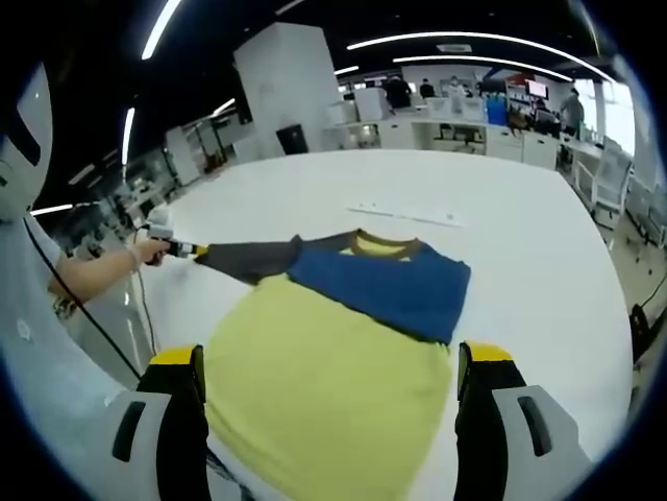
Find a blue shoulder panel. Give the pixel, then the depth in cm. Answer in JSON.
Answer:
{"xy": [391, 282], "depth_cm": 33.4}

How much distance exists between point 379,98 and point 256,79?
74.91 inches

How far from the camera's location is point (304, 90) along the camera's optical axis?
2482 mm

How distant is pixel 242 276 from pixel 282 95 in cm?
296.4

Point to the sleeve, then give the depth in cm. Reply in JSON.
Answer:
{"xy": [250, 258], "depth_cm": 49.4}

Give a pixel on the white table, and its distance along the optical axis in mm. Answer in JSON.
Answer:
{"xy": [500, 198], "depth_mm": 454}

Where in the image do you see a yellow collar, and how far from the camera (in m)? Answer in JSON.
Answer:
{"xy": [380, 245], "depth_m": 0.414}

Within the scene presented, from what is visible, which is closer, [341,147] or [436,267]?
[436,267]

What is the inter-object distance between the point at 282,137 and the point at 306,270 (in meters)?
2.611

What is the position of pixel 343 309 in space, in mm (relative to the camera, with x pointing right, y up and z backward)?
(20, -88, -320)

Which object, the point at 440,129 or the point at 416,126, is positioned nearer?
the point at 416,126

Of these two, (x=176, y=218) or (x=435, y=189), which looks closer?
(x=435, y=189)

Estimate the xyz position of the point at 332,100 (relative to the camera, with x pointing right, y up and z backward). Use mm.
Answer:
(51, 2330, -2875)

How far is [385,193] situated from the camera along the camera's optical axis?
602 millimetres

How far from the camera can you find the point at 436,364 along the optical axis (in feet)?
0.699

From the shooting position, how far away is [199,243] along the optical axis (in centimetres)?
64.6

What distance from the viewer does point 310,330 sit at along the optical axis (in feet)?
0.995

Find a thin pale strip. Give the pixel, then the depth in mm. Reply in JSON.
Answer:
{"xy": [406, 214], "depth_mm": 490}

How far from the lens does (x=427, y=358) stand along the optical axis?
0.224 meters

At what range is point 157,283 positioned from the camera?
1.700 feet

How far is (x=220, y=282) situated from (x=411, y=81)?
6896mm

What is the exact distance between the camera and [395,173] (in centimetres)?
70.7
